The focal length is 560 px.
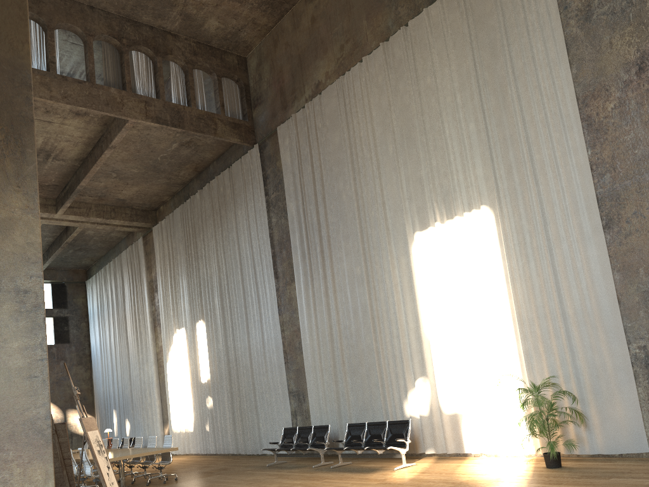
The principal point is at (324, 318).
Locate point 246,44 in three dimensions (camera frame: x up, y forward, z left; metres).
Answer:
(7.80, 15.82, 2.22)

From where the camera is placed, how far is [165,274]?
20581 mm

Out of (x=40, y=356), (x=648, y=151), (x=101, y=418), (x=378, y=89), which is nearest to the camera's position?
(x=40, y=356)

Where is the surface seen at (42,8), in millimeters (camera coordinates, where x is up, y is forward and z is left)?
(7161, 12861, 6505)

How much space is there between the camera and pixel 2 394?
16.2 ft

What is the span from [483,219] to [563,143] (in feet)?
5.78

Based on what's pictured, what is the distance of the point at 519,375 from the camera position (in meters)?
9.45

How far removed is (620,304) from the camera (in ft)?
27.2

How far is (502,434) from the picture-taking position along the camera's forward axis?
9646mm

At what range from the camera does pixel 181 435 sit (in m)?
19.6

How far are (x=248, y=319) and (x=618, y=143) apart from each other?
34.8 feet

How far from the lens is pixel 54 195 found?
1908cm

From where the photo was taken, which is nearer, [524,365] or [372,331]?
[524,365]

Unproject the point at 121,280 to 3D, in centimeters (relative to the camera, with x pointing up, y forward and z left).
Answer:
(166, 2413, 880)

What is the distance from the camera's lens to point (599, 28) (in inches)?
335

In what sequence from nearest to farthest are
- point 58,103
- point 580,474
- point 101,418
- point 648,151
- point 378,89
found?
1. point 580,474
2. point 648,151
3. point 378,89
4. point 58,103
5. point 101,418

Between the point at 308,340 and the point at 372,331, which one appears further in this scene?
the point at 308,340

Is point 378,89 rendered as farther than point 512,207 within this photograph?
Yes

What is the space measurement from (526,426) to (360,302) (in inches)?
180

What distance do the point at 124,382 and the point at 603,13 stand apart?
21558mm

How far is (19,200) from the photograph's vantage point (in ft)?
17.5

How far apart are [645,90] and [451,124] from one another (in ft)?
10.9

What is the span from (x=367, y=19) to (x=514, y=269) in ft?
22.7
